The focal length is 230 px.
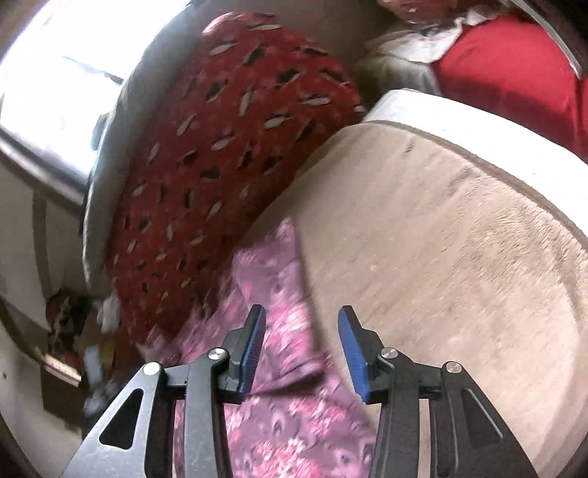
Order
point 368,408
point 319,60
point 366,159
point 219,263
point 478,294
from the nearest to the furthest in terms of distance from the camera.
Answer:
point 478,294 → point 368,408 → point 366,159 → point 319,60 → point 219,263

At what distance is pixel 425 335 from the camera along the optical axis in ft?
0.346

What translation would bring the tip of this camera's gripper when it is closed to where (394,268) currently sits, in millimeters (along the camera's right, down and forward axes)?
(66, -24, 15)

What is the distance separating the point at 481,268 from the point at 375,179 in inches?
5.10

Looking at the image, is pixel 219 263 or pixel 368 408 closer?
pixel 368 408

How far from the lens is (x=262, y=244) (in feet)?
1.025

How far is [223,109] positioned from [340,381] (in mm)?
395

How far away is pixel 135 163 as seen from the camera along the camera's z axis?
0.328 meters

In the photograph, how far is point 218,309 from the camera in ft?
1.090

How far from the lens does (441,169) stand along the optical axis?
0.134 metres

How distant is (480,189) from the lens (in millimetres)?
104

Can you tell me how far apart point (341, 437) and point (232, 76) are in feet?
1.500

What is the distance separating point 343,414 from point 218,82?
443 mm

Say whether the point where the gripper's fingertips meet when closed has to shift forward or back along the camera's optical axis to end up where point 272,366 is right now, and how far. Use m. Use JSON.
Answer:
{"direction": "forward", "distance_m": 0.055}

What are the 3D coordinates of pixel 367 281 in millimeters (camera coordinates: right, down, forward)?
(52, 23, 159)

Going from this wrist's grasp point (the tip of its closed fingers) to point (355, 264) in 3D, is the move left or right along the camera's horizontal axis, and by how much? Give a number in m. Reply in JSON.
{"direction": "right", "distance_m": 0.046}

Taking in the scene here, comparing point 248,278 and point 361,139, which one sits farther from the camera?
point 248,278

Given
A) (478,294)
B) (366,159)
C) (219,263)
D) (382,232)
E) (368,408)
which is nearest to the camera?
(478,294)

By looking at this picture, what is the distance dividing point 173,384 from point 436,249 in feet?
0.499

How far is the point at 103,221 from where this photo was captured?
0.372 meters

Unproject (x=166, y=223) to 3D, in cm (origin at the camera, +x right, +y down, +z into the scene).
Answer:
(-26.7, -5.5, 41.4)

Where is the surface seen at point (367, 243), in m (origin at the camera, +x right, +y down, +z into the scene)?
(0.057, -0.005, 0.174)

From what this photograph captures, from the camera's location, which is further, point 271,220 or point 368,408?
point 271,220

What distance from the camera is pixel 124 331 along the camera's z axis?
2.067 ft

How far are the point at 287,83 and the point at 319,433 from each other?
43.9 cm

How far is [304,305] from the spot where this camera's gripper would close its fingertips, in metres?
0.066

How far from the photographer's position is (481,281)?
0.293 feet
